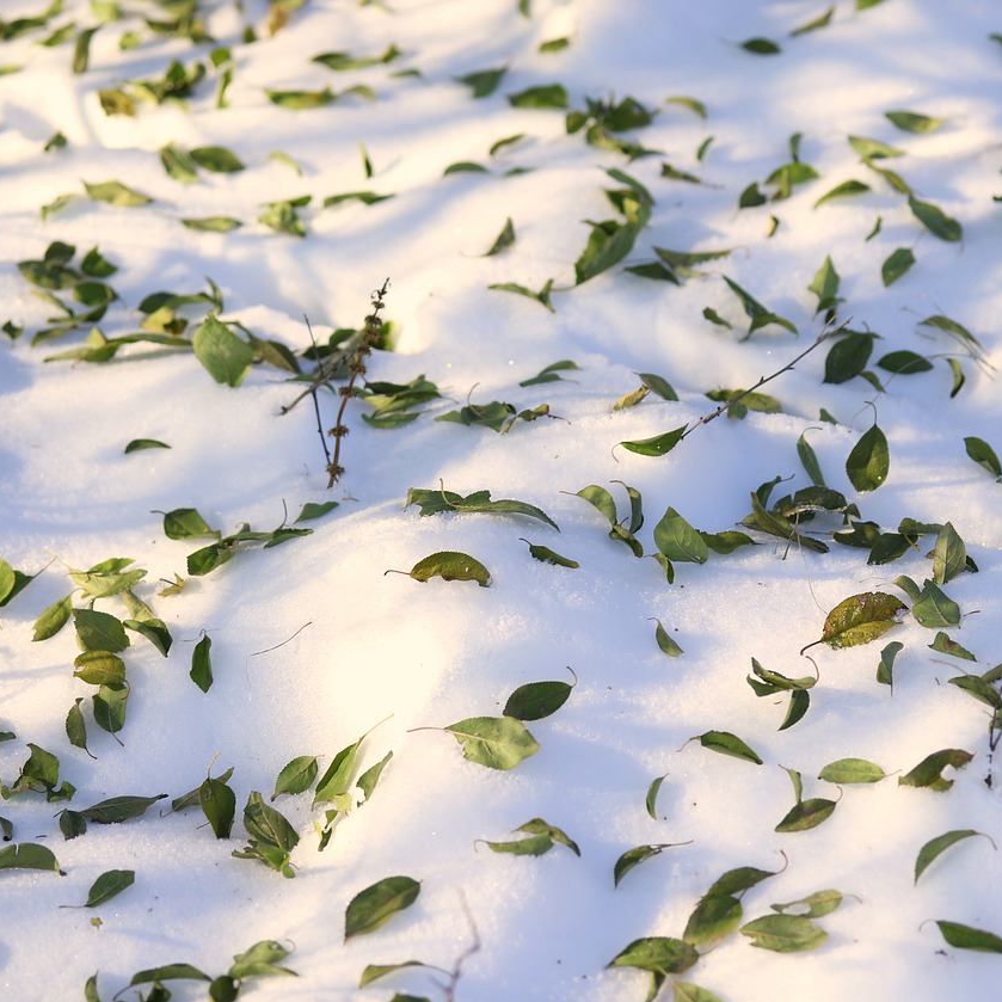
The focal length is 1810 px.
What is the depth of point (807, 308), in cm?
173.1
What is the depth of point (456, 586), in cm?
139.5
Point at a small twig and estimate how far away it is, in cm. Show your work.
Pixel: (356, 375)
Endpoints: (327, 485), (383, 281)
Size in the image = √((383 - 327)² + (485 - 281)²) = 212 px
Physical size ≈ 17.7 cm
Distance = focal length · physical size / size in the image = 1810 · 17.7 / 212 = 151.1 cm
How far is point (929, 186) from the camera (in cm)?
183.8
